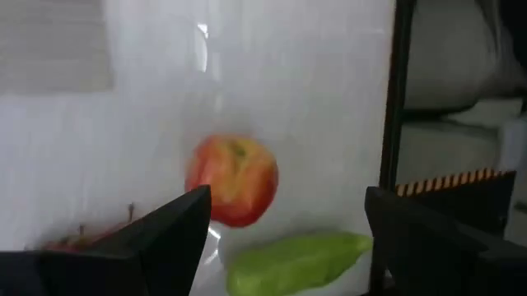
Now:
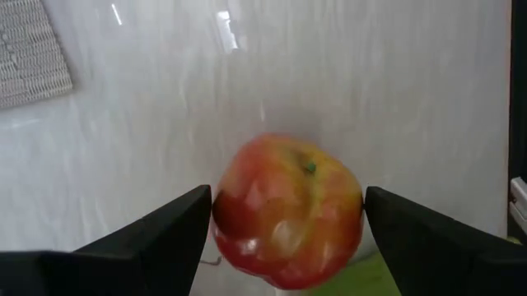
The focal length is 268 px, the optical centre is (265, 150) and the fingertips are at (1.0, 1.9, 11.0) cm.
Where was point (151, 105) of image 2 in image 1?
[154, 102]
